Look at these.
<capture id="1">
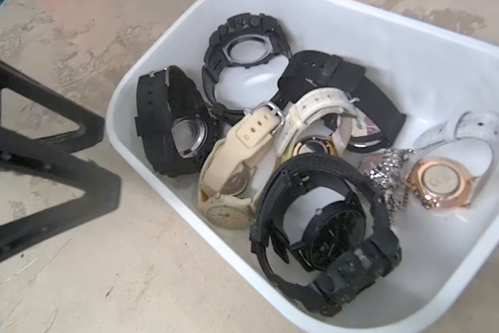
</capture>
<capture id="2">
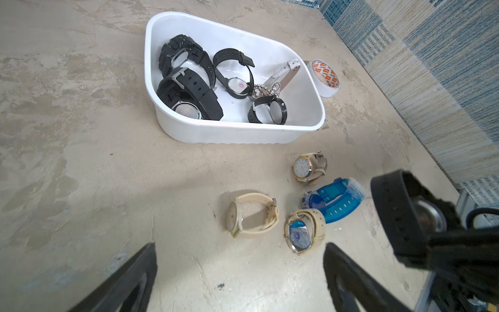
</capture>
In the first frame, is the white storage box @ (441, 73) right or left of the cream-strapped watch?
right
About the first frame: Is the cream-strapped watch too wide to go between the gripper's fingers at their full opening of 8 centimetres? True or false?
false
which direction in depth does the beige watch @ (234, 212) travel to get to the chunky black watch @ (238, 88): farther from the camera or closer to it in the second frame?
farther
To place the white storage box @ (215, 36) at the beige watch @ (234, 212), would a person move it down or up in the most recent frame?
down
